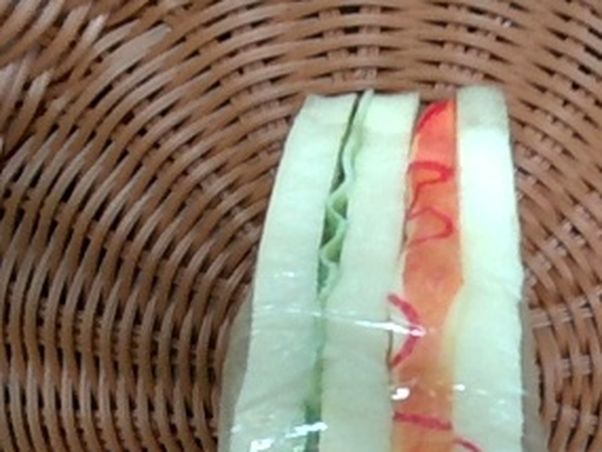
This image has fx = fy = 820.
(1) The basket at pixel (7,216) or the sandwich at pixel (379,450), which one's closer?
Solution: sandwich
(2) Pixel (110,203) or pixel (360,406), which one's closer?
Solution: pixel (360,406)
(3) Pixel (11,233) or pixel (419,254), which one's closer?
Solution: pixel (419,254)
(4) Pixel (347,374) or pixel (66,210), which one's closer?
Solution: pixel (347,374)
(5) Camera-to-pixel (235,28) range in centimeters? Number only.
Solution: 21.2
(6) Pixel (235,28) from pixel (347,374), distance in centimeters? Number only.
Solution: 10.6
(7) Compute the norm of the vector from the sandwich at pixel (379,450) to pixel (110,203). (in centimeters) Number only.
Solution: 11.3
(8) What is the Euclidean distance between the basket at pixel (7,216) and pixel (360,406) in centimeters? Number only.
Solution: 12.5
